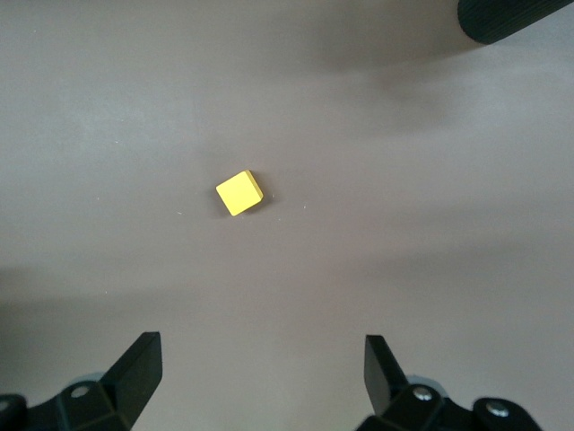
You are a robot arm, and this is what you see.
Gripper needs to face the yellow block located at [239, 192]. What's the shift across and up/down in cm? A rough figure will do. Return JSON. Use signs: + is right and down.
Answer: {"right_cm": -6, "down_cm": -6}
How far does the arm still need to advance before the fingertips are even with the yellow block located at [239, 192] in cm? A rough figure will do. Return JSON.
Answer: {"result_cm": 34}
